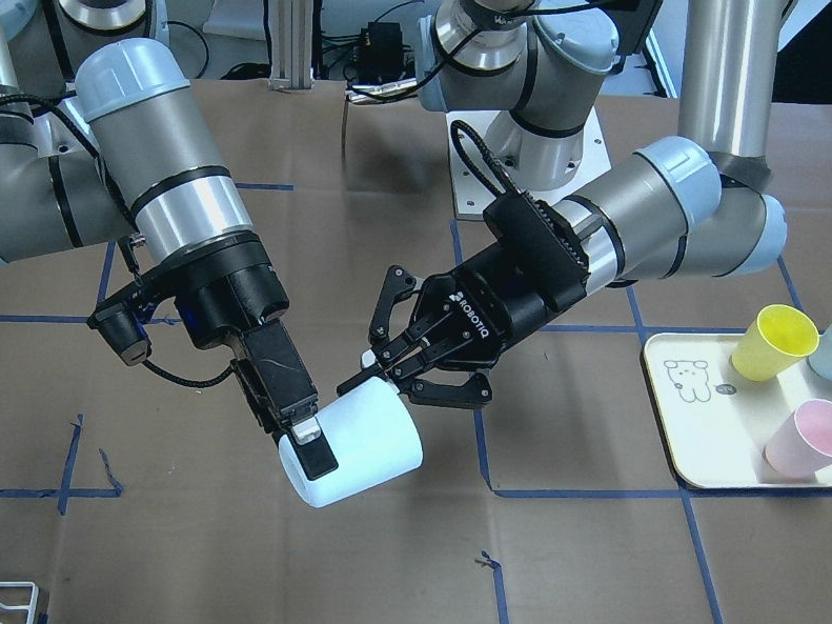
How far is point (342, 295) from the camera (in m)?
1.00
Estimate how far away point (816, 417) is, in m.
0.88
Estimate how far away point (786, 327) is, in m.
0.94
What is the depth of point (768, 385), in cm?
94.9
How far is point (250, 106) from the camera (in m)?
1.17
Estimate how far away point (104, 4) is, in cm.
88.5
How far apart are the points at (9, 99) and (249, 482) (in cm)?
46.7
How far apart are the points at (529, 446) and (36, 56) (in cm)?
79.0
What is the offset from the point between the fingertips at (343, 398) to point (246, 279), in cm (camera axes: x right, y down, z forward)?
-6.6, -8.2, -4.9
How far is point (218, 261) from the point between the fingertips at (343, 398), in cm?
13.6
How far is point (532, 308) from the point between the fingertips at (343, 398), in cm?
15.4
